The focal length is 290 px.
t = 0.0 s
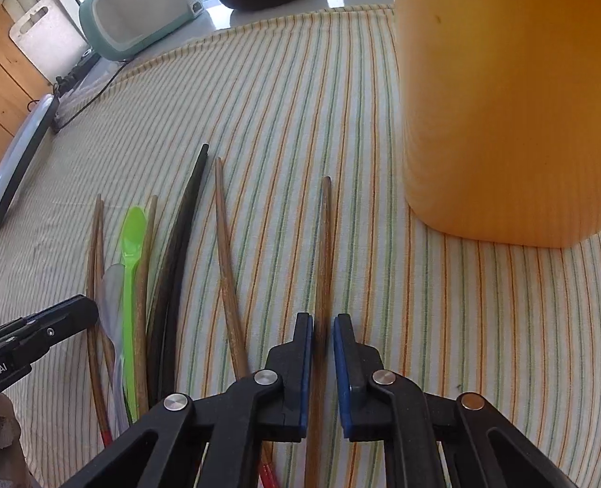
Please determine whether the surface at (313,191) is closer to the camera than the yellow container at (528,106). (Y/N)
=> N
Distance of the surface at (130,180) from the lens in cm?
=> 19.6 cm
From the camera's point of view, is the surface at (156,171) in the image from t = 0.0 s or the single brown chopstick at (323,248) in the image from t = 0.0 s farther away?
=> the surface at (156,171) in the image from t = 0.0 s
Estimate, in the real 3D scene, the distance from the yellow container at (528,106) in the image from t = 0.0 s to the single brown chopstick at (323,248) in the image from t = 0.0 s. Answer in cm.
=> 10.8 cm
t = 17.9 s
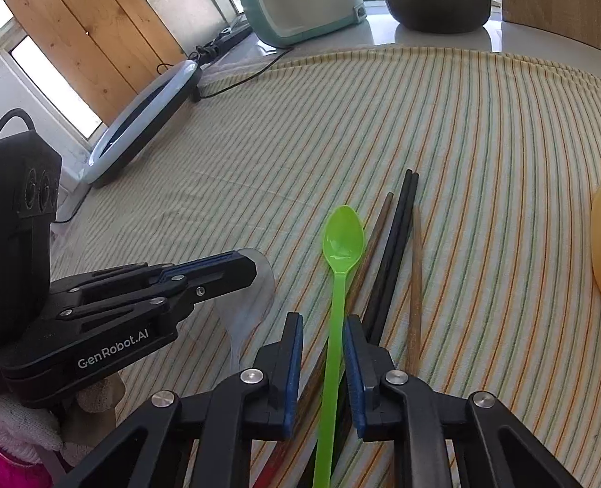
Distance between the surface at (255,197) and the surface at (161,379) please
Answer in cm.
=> 15.4 cm
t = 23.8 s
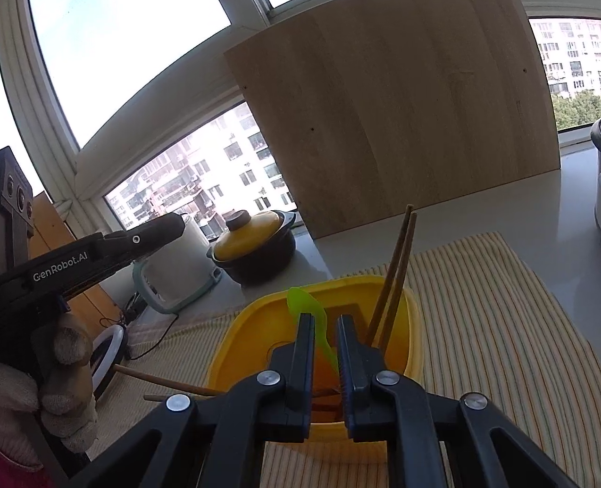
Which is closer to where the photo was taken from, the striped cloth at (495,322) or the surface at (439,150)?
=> the striped cloth at (495,322)
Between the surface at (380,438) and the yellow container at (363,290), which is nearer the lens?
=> the surface at (380,438)
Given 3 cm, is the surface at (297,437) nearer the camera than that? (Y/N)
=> N
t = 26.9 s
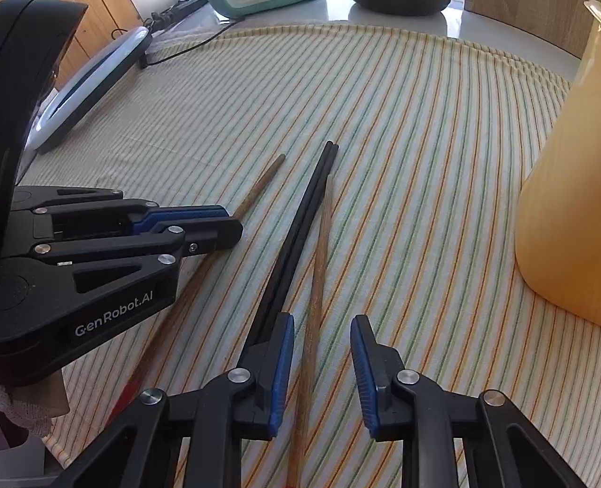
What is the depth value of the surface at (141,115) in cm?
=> 25.3 cm
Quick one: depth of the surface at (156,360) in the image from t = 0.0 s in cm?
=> 13.0 cm
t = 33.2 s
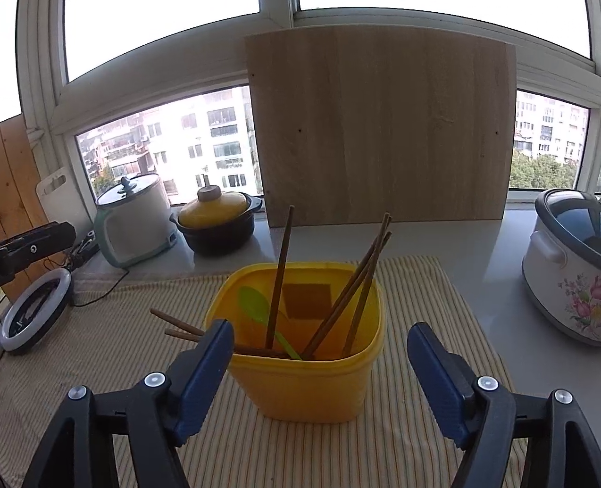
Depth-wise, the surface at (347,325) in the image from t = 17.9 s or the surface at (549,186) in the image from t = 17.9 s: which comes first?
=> the surface at (347,325) in the image from t = 17.9 s
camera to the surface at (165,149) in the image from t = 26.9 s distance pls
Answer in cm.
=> 21.8 cm
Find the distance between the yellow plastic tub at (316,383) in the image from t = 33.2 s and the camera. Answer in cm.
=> 19.7 cm
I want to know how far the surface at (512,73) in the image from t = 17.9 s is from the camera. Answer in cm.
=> 19.0 cm
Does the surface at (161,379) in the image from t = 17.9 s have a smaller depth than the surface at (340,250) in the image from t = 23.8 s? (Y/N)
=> Y
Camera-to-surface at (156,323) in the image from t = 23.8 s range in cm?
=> 59.6 cm
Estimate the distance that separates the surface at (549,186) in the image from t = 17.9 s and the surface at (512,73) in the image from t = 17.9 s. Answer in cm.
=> 14.8 cm
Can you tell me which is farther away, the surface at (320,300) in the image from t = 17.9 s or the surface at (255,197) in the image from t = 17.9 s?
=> the surface at (255,197) in the image from t = 17.9 s
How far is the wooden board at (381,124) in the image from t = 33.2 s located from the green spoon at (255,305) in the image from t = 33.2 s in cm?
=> 41.7 cm
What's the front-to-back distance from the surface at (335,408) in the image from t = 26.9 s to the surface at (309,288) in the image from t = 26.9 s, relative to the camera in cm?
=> 2.7 cm
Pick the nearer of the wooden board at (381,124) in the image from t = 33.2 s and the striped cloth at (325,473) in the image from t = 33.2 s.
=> the striped cloth
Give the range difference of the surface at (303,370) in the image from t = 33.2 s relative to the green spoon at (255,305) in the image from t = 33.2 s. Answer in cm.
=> -9.8 cm
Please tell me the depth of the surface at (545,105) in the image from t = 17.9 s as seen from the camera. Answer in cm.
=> 16.1 cm
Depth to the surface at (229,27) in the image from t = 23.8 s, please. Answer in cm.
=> 42.7 cm
